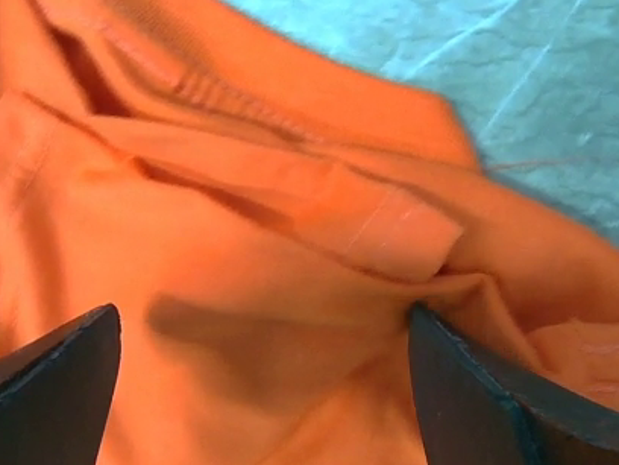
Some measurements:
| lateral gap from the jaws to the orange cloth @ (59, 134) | Left: 2.3 inches |
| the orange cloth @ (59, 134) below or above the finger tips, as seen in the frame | Above |
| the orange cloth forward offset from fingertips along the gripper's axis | 1.9 inches |
